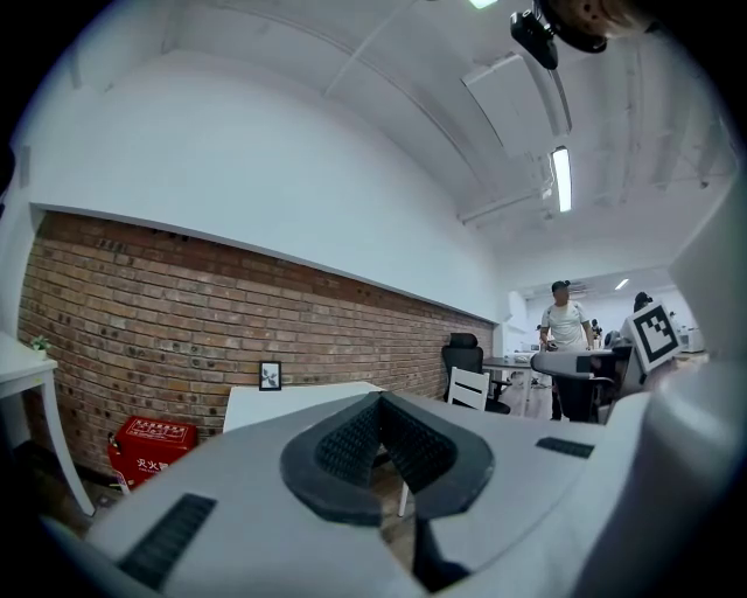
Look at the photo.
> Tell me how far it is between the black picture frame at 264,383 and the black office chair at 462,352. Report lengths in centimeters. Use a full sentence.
The direct distance between the black picture frame at 264,383 and the black office chair at 462,352 works out to 181.3 cm.
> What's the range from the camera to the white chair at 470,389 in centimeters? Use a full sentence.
As far as I can tell, the white chair at 470,389 is 117.2 cm from the camera.
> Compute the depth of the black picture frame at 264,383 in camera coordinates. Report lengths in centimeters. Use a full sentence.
In camera coordinates, the black picture frame at 264,383 has a depth of 73.0 cm.
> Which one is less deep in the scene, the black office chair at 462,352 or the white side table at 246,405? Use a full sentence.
Of the black office chair at 462,352 and the white side table at 246,405, nearest the camera position is the white side table.
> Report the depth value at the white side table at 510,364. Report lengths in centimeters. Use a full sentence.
The estimated depth of the white side table at 510,364 from the camera is 198.6 cm.
